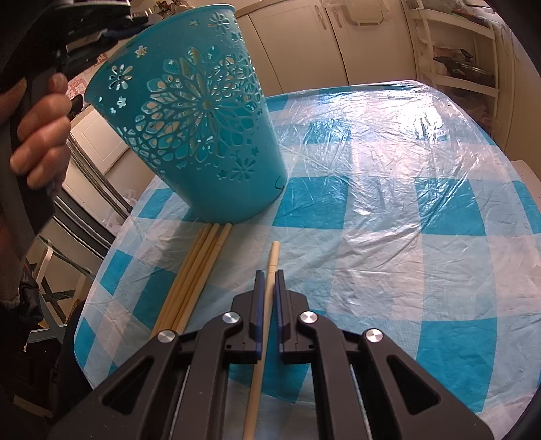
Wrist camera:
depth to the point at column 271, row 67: 34.9 inches
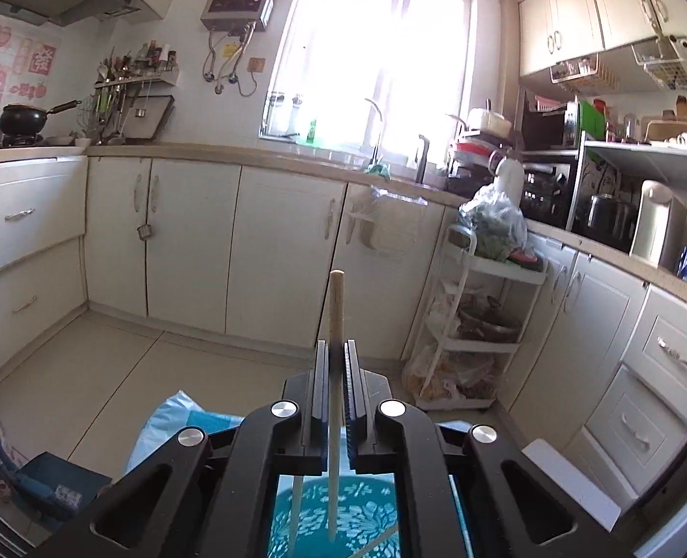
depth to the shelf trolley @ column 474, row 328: 38.1 inches
